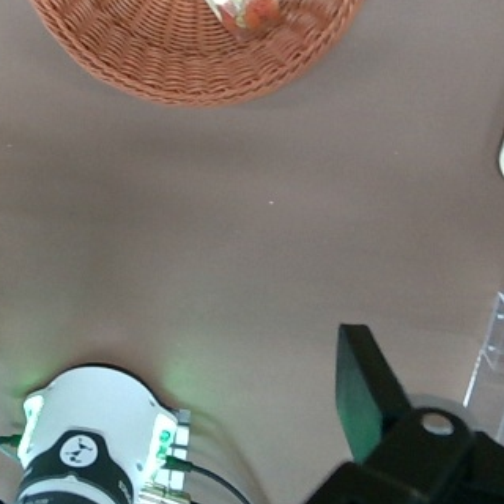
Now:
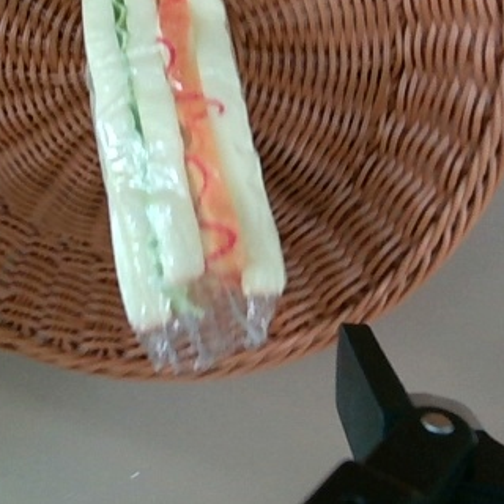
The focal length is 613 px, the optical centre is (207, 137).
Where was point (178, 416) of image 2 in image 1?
[282, 149]
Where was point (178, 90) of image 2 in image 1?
out of view
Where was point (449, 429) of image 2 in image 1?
on the gripper
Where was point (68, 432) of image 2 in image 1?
[223, 183]
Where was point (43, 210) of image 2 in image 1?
[169, 36]
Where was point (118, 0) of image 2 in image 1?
out of view
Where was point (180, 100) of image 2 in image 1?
out of view
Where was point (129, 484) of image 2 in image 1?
[269, 208]
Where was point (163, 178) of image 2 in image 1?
out of view
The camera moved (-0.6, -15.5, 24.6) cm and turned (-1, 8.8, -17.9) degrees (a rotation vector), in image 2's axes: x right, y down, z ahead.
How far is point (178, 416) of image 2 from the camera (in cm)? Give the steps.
Same point in image 1: (282, 149)
Lens distortion: small
With the camera's turn undone = (282, 149) rotated by (1, -8.8, 17.9) degrees = (183, 146)
Parallax in y = 146 - 416 = -270 px
Pixels from centre = 146 - 137 = 9 px
Depth = (focal length × move down - pixels from centre × move ahead) / parallax = (613 × (-15.5) - 9 × 24.6) / (-270) = (-9501.5 - 221.4) / (-270) = -9722.9 / (-270) = 36.0 cm
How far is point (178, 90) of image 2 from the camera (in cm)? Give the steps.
Same point in image 1: out of view, so can't triangulate
Depth ≈ 19.8 cm
